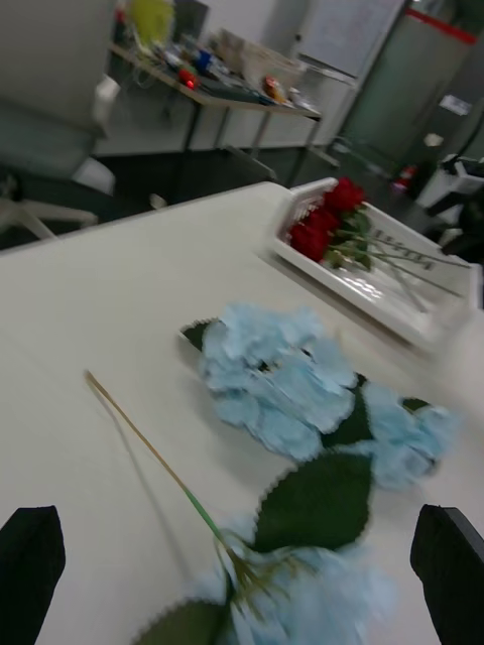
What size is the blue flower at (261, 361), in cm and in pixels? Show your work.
Actual span ≈ 16.7 cm
Edges: (213, 322), (338, 423)
Span in pixels = sqrt((338 - 213)^2 + (423 - 322)^2) = 161 px
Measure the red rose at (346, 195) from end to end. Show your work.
Actual span ≈ 6.8 cm
Edges: (331, 211), (356, 186)
Span in pixels = sqrt((356 - 331)^2 + (211 - 186)^2) = 35 px
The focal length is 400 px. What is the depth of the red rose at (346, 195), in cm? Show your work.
Distance from the camera = focal length * actual span / span in pixels = 400 * 6.8 / 35 = 77.7 cm
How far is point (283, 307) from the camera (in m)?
0.621
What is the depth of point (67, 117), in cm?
131.1
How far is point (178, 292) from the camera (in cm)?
54.7
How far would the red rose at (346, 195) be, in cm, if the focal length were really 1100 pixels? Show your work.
Distance from the camera = focal length * actual span / span in pixels = 1100 * 6.8 / 35 = 213.7 cm
